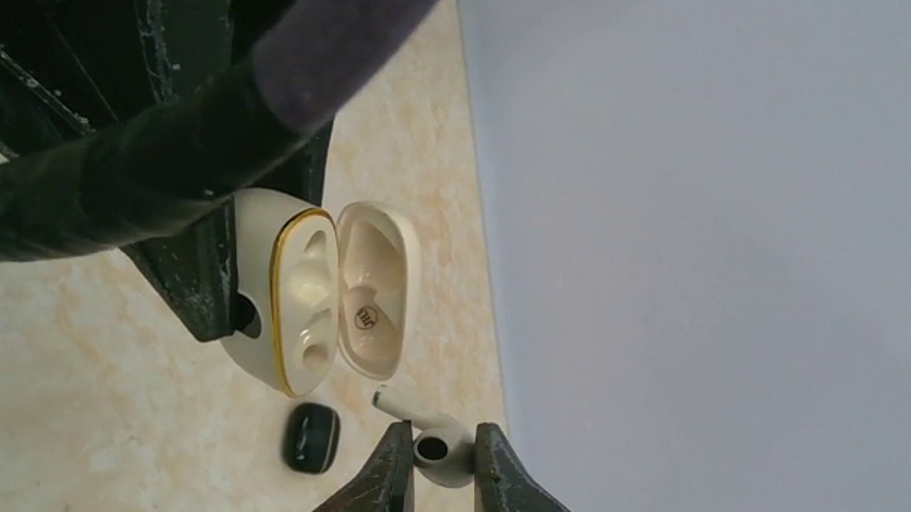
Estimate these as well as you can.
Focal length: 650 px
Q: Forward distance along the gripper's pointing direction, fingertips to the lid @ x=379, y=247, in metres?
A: Approximately 0.04 m.
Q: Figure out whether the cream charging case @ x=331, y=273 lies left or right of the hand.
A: The answer is left.
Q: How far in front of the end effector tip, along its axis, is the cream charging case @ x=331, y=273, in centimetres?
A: 3 cm ahead.
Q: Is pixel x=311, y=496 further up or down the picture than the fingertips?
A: In the picture, pixel x=311, y=496 appears further down.
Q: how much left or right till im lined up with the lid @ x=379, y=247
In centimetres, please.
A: It's 2 cm left.
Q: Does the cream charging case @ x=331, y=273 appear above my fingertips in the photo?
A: Yes.
